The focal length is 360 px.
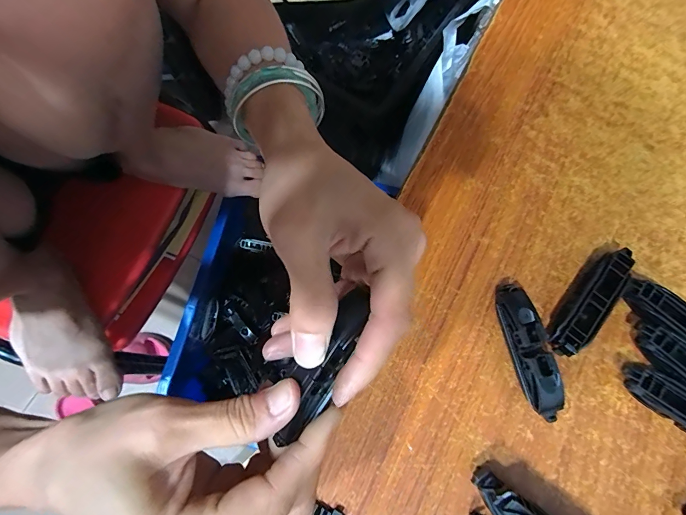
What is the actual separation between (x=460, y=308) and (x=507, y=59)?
201mm

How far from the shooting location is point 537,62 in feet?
0.93

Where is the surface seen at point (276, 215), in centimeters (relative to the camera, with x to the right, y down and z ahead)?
(-2.6, -1.7, 14.3)

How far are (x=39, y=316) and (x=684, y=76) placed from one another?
62.0cm

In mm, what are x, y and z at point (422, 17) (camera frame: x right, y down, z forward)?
(152, -459, 690)

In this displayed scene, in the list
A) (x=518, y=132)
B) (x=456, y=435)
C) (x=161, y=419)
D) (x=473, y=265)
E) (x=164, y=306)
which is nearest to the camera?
(x=161, y=419)

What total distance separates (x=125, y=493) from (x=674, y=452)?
0.29 metres

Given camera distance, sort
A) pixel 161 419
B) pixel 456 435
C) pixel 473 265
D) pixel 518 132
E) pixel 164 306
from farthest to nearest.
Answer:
1. pixel 164 306
2. pixel 518 132
3. pixel 473 265
4. pixel 456 435
5. pixel 161 419

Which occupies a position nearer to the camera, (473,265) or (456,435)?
(456,435)

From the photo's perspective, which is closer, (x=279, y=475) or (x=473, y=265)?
(x=279, y=475)

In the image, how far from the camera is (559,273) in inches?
9.52

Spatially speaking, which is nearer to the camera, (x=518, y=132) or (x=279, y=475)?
(x=279, y=475)

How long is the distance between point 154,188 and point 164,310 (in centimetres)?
43.8

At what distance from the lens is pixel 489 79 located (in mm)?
276

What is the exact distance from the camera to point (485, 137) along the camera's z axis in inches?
10.41

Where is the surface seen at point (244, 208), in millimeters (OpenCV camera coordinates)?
(-169, -84, 618)

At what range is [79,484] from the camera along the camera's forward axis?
129 millimetres

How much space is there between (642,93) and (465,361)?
0.25 metres

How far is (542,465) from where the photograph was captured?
0.698 ft

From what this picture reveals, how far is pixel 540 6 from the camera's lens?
293 millimetres

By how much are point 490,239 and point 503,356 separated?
0.08m

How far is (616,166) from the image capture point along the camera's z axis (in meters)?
0.26

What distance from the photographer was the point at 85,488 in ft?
0.42
